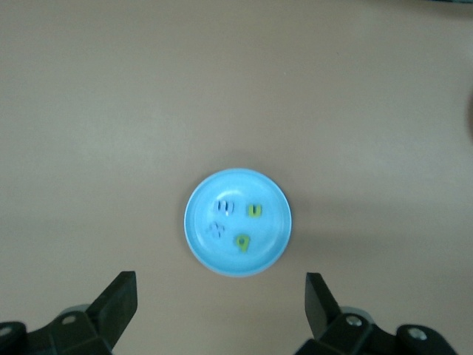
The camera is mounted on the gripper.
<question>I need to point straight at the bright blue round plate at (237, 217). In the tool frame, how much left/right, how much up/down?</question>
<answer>0.3 inches right and 1.7 inches down</answer>
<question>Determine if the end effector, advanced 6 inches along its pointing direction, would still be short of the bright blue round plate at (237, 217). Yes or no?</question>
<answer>yes</answer>
